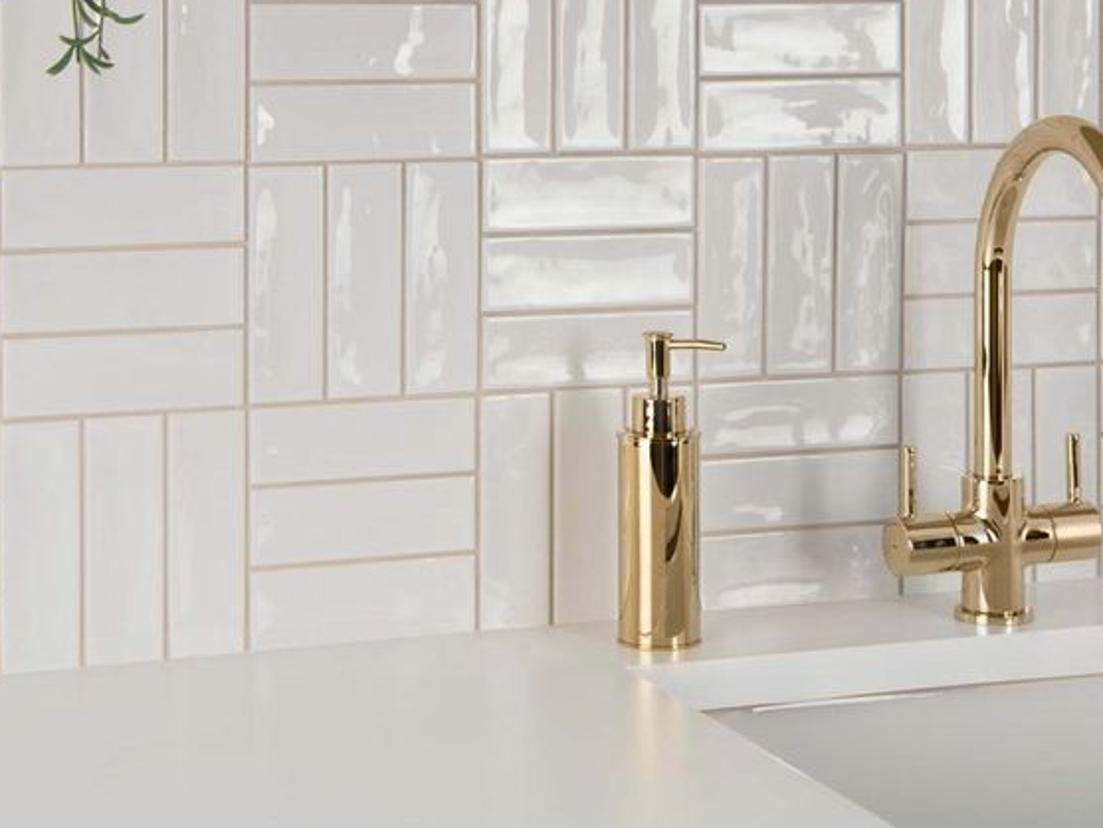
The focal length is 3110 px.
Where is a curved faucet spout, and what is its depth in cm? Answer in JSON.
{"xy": [1001, 262], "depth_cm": 193.5}
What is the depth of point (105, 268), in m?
1.88
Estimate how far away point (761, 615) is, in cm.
198.2
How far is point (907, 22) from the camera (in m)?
2.02
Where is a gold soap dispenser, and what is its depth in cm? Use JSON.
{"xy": [660, 512], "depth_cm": 188.5}
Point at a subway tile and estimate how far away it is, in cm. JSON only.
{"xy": [123, 539], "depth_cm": 189.0}
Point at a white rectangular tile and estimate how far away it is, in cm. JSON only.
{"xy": [40, 547], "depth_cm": 187.6}
